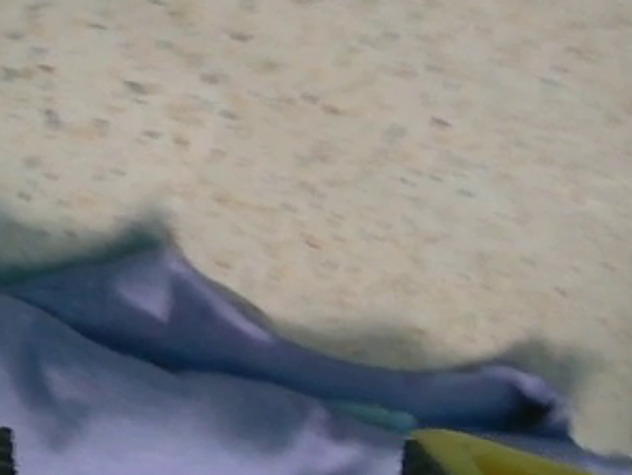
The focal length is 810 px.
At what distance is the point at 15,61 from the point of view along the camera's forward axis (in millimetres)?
153

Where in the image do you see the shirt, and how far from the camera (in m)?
[151,382], 0.181 m

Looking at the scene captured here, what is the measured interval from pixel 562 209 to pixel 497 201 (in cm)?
3.9

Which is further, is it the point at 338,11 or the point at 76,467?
the point at 338,11

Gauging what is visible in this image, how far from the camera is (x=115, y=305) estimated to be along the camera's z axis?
0.598 ft

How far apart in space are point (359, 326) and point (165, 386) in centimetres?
8.3

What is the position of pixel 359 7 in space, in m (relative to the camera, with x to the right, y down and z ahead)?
(0.011, -0.059, 0.206)

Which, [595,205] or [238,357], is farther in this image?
[595,205]

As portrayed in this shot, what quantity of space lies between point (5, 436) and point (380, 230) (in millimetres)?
166

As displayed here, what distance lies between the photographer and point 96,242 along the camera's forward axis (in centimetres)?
18.0

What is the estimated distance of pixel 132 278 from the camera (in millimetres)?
186

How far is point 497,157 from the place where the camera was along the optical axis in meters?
0.27

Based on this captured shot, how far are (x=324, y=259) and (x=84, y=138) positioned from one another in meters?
0.09

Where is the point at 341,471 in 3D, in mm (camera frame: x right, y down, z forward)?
(6, 64, 232)

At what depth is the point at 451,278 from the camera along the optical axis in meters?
0.28

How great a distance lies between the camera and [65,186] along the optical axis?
0.17 metres

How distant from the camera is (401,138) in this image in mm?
235

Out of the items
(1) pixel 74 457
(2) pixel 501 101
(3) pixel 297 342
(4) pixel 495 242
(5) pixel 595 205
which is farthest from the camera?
(5) pixel 595 205
